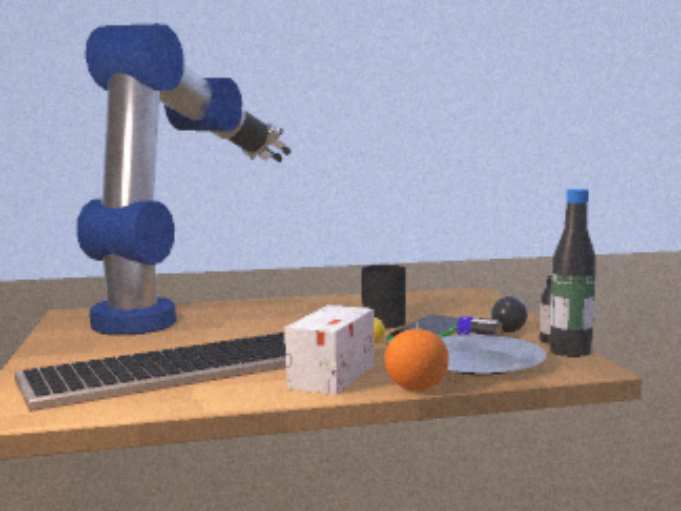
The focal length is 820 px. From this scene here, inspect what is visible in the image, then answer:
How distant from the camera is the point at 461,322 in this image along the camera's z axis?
122.0 cm

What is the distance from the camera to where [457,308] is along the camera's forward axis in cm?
143.0

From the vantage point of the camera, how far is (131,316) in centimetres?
129.1

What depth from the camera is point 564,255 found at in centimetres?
110.3

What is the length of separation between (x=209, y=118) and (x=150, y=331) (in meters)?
0.450

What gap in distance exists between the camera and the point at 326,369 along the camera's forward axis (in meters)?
0.991

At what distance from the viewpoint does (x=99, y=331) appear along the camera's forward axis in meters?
1.307

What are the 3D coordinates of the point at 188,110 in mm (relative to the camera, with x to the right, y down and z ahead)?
(-265, -253, 1506)

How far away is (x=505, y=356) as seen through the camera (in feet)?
3.663

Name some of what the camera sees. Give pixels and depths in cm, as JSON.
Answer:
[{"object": "mug", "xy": [385, 293], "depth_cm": 128.9}, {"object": "bottle", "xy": [572, 282], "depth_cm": 110.0}, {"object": "plate", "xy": [490, 354], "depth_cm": 112.8}, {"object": "box", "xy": [328, 350], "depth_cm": 98.5}]

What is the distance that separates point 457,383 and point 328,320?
180 millimetres

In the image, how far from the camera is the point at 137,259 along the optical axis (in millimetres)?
1293

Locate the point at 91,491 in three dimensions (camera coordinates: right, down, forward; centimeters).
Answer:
(-68.4, 65.5, 231.6)

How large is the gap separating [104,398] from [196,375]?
11.2 cm
